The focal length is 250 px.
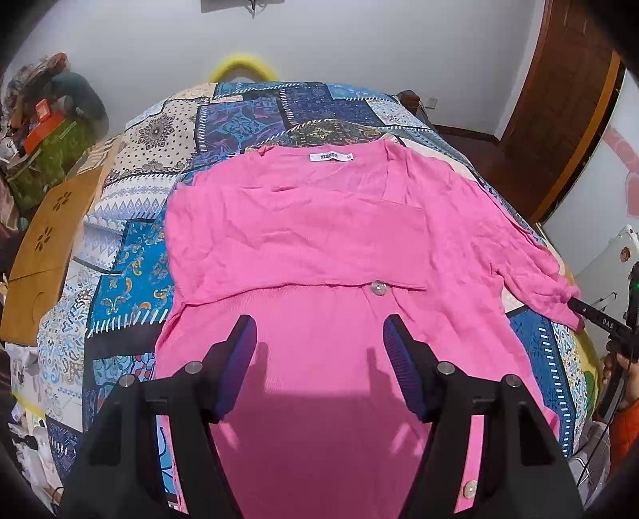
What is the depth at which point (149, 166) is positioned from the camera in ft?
1.277

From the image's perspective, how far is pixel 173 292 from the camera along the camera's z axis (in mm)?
185

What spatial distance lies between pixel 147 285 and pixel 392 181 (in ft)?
0.957

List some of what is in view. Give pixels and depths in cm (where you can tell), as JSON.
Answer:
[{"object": "wooden board", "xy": [44, 248]}, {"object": "clear button", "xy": [378, 288]}, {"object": "pink cardigan", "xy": [320, 240], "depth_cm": 21.0}, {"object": "patchwork bedspread", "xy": [248, 116], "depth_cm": 45.8}]

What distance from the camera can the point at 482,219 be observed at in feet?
0.843

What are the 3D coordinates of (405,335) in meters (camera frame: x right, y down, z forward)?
(0.035, 0.033, 0.095)

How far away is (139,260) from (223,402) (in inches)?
8.11

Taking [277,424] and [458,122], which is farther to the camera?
[458,122]

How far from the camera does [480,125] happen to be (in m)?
1.567

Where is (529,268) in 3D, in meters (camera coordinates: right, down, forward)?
(0.278, 0.014, 0.238)

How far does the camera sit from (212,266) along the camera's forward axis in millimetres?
190

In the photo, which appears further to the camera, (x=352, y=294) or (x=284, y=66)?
(x=284, y=66)

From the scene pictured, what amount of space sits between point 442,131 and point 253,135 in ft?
5.770

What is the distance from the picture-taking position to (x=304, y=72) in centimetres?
108.1

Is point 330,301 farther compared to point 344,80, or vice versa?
point 344,80

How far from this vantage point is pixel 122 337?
161 mm

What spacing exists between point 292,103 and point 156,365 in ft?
1.916

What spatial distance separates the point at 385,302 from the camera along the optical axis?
0.187 metres
